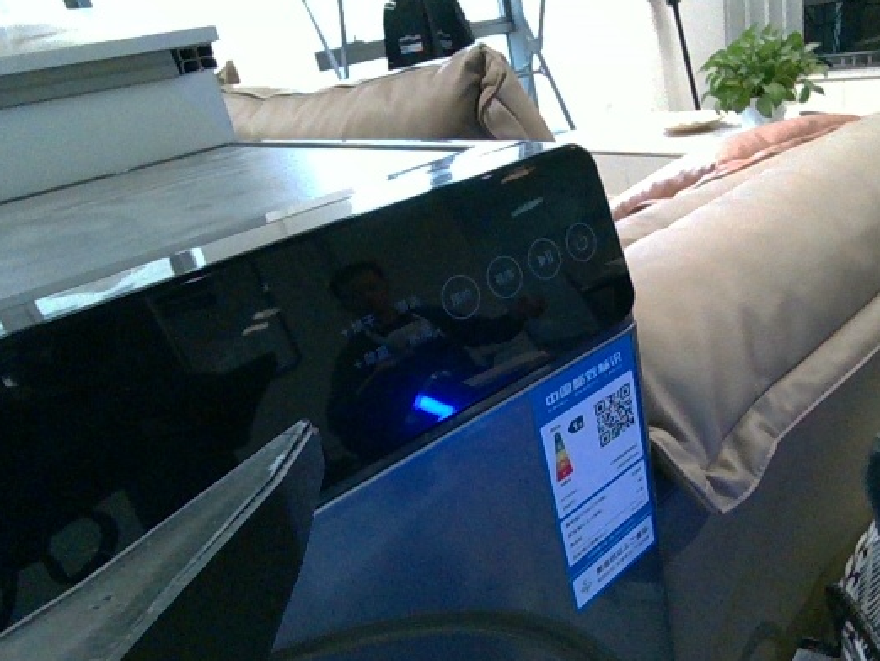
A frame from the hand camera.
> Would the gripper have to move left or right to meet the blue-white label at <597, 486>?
right
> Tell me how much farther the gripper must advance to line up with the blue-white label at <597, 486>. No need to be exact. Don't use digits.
eighteen centimetres
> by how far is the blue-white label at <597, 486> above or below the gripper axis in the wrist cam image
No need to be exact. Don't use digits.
down: eighteen centimetres
